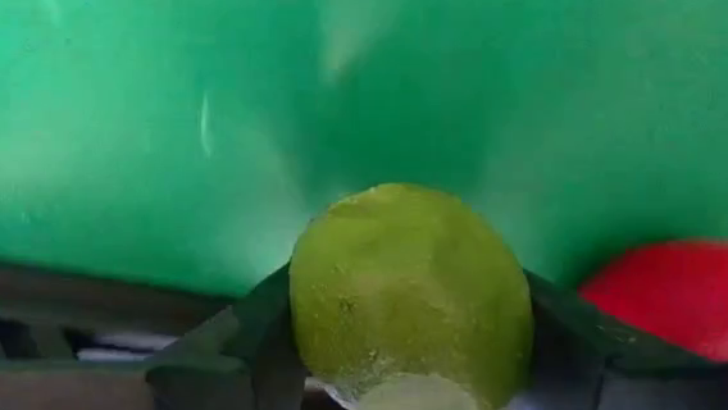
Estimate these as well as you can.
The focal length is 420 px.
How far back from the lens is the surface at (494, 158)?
Around 113 mm.

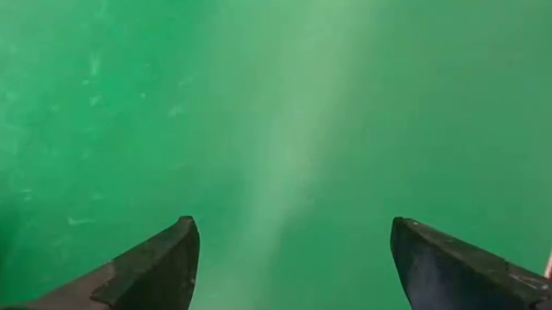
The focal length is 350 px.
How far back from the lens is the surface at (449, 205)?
Around 235 mm.

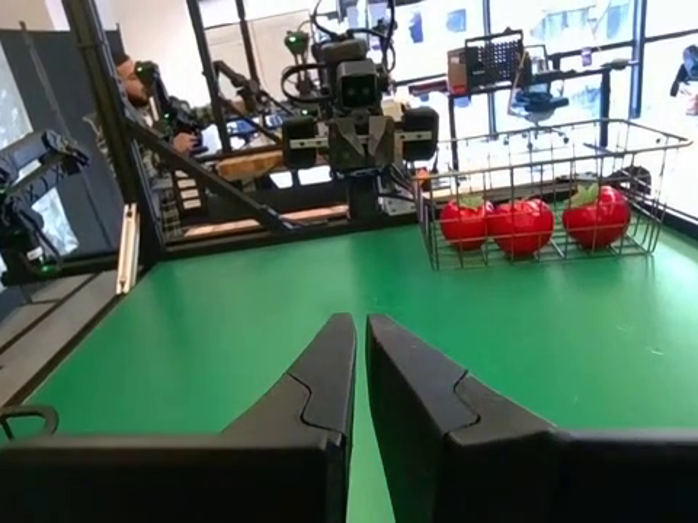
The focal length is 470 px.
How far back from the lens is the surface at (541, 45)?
Around 3913 mm.

